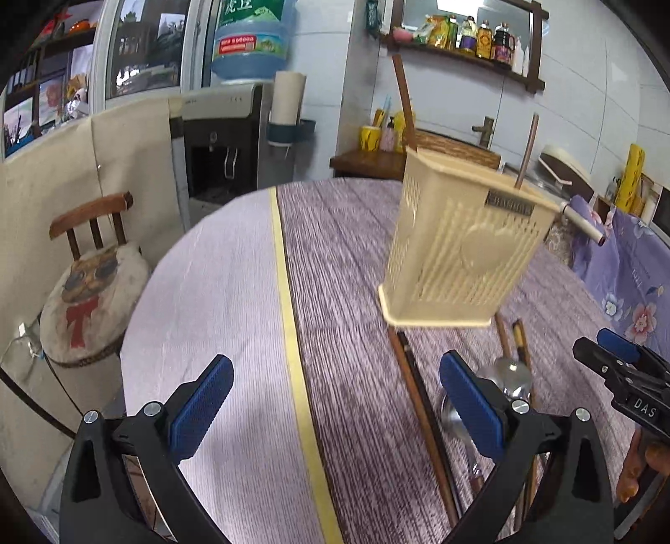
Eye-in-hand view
[request] what is the distance from camera to point (535,286) minus the distance to the table seen at (235,293)
[reply] 8.2cm.
[request] Which sits further from the lens, point (431,452) or point (175,360)?
[reply] Point (175,360).
[request] Tell me the distance between the camera and point (181,169).
[reply] 74.5cm.
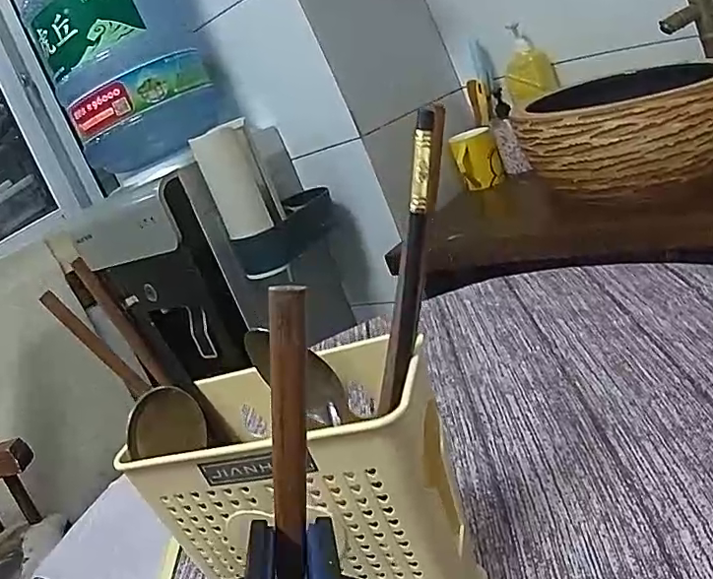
[request] what is the distance from camera to point (522,255) minus the distance to the slim upright wooden chopstick seen at (288,453)
[reply] 70.1cm.
[request] Which sits further from the lens, point (529,21) or point (185,462)?
[reply] Point (529,21).
[request] Tell me the distance between the camera and point (62,545).
[reply] 48.3cm.
